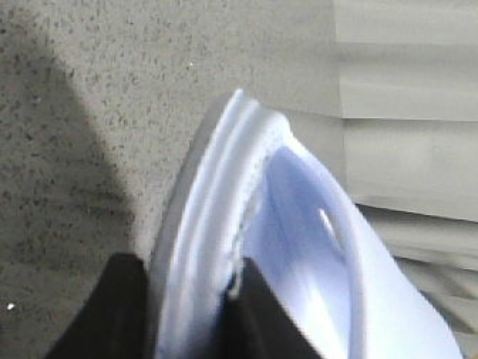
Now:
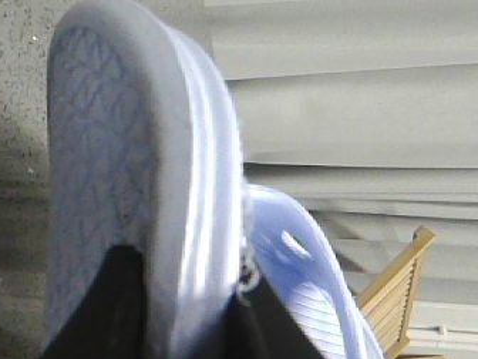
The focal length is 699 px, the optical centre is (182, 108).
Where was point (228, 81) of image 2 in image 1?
[350, 120]
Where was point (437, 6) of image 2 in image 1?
out of view
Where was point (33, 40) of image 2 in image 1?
[189, 66]
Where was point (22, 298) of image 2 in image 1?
hidden
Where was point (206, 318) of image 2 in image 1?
moved
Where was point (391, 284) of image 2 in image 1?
out of view
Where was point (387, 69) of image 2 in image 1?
out of view
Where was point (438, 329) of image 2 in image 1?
out of view
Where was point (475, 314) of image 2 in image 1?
out of view
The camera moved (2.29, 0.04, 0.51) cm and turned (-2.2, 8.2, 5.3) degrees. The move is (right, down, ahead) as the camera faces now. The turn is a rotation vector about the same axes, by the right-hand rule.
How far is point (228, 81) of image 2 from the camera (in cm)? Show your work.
Match in image 1: (350, 120)
Lens distortion: small
Without the rotation = (350, 120) rotated by (2.2, -8.2, -5.3) degrees = (246, 83)
Parallax in x = 246 − 228 = 18 px
Pixels from centre = 246 − 182 = 64 px
Depth = (focal length × move right − pixels from centre × move ahead) ÷ parallax = (699 × 2.29 − 64 × 0.51) ÷ 18 = (1600.71 − 32.64) ÷ 18 = 1568.07 ÷ 18 = 87.1 cm
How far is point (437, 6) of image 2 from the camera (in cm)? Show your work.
Match in image 1: out of view, so can't triangulate
Estimated depth ≈ 72.5 cm
